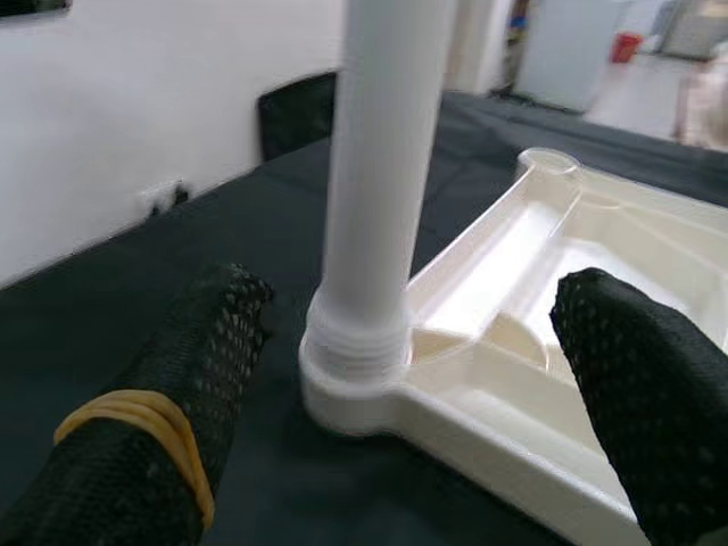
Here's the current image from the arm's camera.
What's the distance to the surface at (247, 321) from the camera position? 8.4 cm
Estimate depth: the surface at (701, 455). 6.1 cm
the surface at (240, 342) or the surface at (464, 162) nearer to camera the surface at (240, 342)
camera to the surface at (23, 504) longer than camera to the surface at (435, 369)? no
